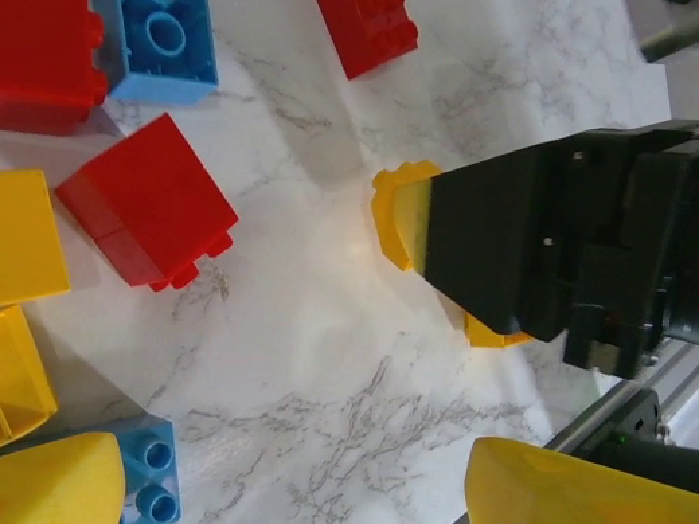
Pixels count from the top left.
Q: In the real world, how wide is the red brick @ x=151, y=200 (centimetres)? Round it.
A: 4 cm
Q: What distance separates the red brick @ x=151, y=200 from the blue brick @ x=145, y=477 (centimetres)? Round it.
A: 8 cm
